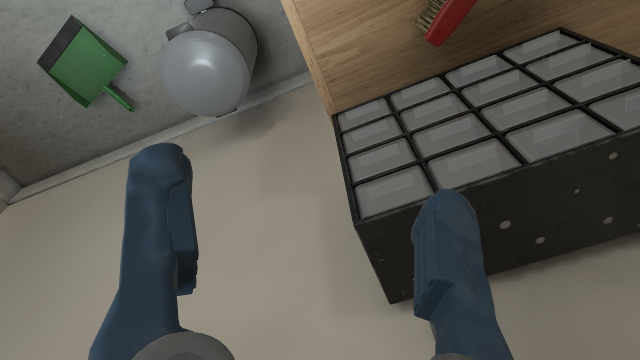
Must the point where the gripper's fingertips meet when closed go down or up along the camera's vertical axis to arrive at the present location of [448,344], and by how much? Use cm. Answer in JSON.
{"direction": "down", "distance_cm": 3.2}

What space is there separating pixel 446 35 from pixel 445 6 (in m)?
0.040

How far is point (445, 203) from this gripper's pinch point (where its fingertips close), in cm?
4.2

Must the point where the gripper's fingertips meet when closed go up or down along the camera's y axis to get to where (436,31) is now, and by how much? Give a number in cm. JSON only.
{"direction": "up", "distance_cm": 22.0}

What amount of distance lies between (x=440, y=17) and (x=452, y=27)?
0.024 meters

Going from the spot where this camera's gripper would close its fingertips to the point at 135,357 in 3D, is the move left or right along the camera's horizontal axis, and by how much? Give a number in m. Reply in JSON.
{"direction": "left", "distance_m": 0.026}

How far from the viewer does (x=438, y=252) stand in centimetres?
10.0

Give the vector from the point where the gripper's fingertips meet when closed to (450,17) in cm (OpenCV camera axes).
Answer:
(18.9, -23.6, 41.5)

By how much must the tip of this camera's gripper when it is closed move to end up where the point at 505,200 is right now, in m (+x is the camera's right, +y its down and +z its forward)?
(0.211, 0.018, 0.300)

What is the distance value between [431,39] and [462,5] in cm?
5.8

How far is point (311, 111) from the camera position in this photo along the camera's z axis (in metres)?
1.171

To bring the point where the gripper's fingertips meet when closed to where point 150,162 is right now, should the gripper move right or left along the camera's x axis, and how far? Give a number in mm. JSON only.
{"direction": "left", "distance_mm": 41}

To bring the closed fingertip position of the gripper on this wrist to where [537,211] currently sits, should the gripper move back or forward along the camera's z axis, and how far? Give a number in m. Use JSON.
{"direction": "forward", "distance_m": 0.312}

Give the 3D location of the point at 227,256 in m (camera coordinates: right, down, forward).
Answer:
(-0.189, 0.156, 0.768)

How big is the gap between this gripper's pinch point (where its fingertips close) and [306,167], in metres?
0.801

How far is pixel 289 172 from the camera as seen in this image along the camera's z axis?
0.935 metres

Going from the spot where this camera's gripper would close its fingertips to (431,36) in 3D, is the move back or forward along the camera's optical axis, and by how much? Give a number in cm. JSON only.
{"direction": "forward", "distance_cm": 42.8}

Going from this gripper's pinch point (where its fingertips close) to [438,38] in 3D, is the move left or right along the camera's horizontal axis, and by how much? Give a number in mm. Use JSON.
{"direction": "right", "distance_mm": 177}

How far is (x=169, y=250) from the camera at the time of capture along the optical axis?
80 mm

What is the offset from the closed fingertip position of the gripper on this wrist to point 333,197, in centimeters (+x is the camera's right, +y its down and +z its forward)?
(3.1, 3.2, 66.6)
